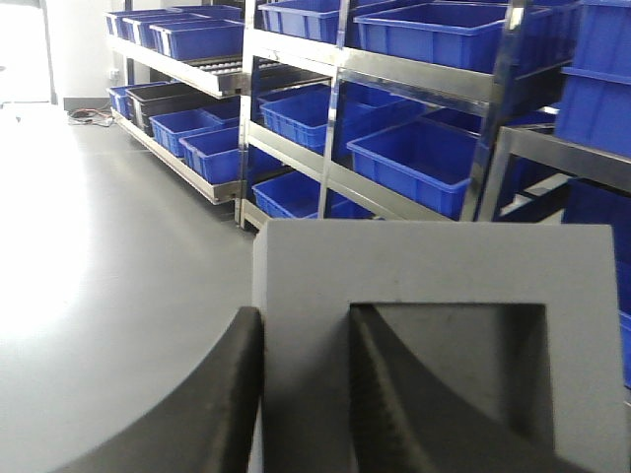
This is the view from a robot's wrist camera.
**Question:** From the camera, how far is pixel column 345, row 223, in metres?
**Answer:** Around 0.133 m

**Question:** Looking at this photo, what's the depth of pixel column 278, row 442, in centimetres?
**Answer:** Around 11.3 cm

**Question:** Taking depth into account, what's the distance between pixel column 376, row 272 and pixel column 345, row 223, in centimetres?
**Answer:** Around 1.6 cm

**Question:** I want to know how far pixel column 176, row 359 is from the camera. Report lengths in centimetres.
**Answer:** Around 161.2 cm

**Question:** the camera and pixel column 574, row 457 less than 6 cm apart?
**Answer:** No

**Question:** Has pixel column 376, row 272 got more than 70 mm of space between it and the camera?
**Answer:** Yes

